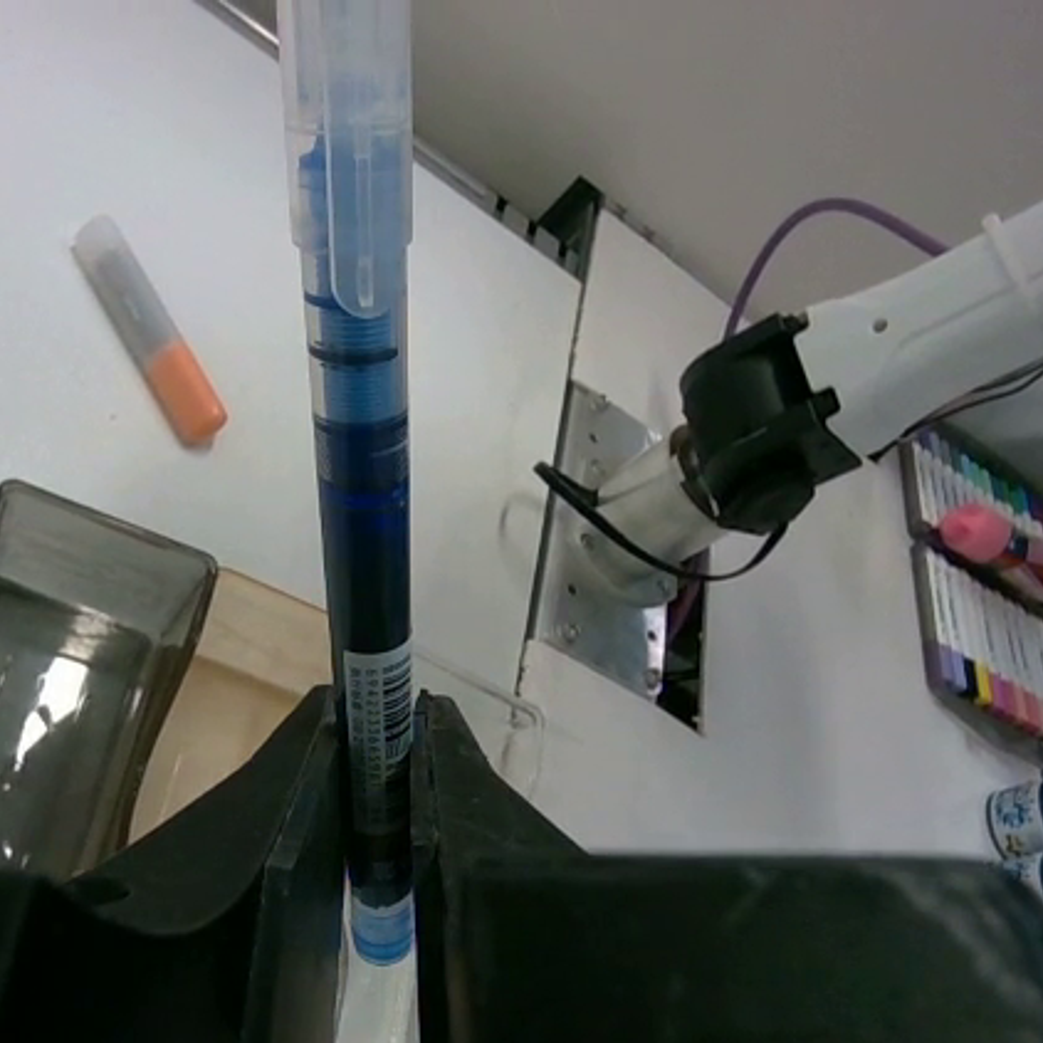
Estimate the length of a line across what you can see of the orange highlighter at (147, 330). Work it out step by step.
Physical span ≈ 12.3 cm
Edge pixels: (86, 226), (211, 439)
Span in pixels = √((211 − 86)² + (439 − 226)²) = 247 px
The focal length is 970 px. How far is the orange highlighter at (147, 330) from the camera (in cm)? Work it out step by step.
Distance from the camera = focal length × physical span / span in pixels = 970 × 12.3 / 247 = 48.3 cm
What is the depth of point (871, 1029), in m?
0.031
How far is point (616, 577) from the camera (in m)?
0.565
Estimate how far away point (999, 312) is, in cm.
38.7
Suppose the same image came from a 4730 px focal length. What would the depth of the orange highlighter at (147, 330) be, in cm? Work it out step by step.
Distance from the camera = focal length × physical span / span in pixels = 4730 × 12.3 / 247 = 235.5 cm
